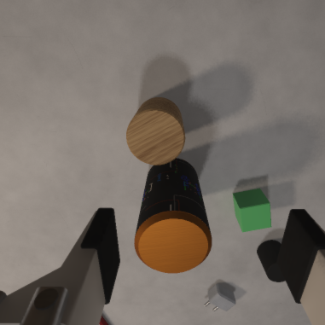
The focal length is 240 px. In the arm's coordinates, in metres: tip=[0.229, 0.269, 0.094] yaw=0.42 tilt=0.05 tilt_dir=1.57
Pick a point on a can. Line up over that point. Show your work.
Can: pixel (172, 219)
Where the gripper would land: (183, 134)
Error right in the image ≈ -0.010 m
Error up in the image ≈ -0.056 m
Image right, in the arm's axes = (cos(yaw), sin(yaw)) = (cos(0.42), sin(0.42)) = (0.913, 0.408)
Image up, in the arm's axes = (-sin(yaw), cos(yaw)) = (-0.408, 0.913)
Move = error right × image right + error up × image up = -0.010 × (0.913, 0.408) + (-0.056) × (-0.408, 0.913) = (0.014, -0.055) m
New position = tip + move = (0.229, 0.269) + (0.014, -0.055) = (0.243, 0.214) m
Length of the move = √(0.014² + (-0.055)²) = 0.057 m
Lined up before the move (within 0.02 m)? 0.057 ≥ 0.02, so no
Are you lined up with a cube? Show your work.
Cube: pixel (252, 210)
Where the gripper would land: (183, 134)
Error right in the image ≈ 0.087 m
Error up in the image ≈ -0.106 m
Image right, in the arm's axes = (cos(yaw), sin(yaw)) = (cos(0.42), sin(0.42)) = (0.913, 0.408)
Image up, in the arm's axes = (-sin(yaw), cos(yaw)) = (-0.408, 0.913)
Move = error right × image right + error up × image up = 0.087 × (0.913, 0.408) + (-0.106) × (-0.408, 0.913) = (0.123, -0.061) m
New position = tip + move = (0.229, 0.269) + (0.123, -0.061) = (0.352, 0.208) m
Length of the move = √(0.123² + (-0.061)²) = 0.137 m
Lined up (within 0.02 m)? 0.137 ≥ 0.02, so no
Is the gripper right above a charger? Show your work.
Charger: pixel (221, 298)
Where the gripper would land: (183, 134)
Error right in the image ≈ 0.068 m
Error up in the image ≈ -0.277 m
Image right, in the arm's axes = (cos(yaw), sin(yaw)) = (cos(0.42), sin(0.42)) = (0.913, 0.408)
Image up, in the arm's axes = (-sin(yaw), cos(yaw)) = (-0.408, 0.913)
Move = error right × image right + error up × image up = 0.068 × (0.913, 0.408) + (-0.277) × (-0.408, 0.913) = (0.175, -0.225) m
New position = tip + move = (0.229, 0.269) + (0.175, -0.225) = (0.404, 0.044) m
Length of the move = √(0.175² + (-0.225)²) = 0.285 m
Lined up (within 0.02 m)? 0.285 ≥ 0.02, so no
